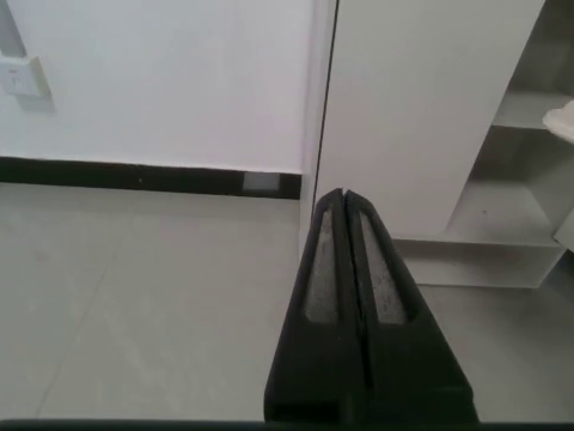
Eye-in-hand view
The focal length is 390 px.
Between the surface at (18, 183) and the surface at (30, 18), the object deeper in the scene is the surface at (18, 183).
Weighing the surface at (398, 123) against the surface at (438, 214) for camera distance, the nearer is the surface at (398, 123).
In camera coordinates, the surface at (565, 366) has a depth of 690 millimeters.
